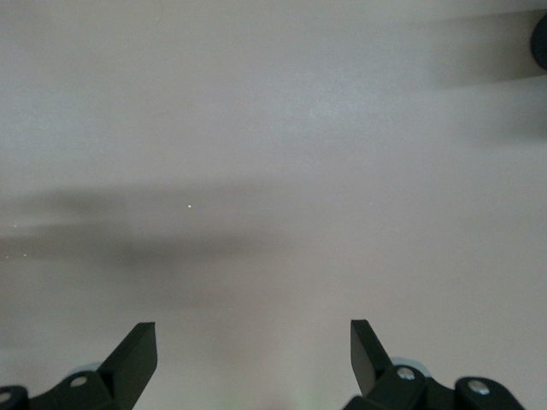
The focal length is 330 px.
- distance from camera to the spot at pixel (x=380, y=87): 53 centimetres
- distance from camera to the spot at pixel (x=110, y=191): 57 centimetres
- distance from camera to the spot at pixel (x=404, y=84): 53 centimetres
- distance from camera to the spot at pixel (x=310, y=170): 56 centimetres
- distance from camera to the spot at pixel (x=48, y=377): 64 centimetres
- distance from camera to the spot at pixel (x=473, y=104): 53 centimetres
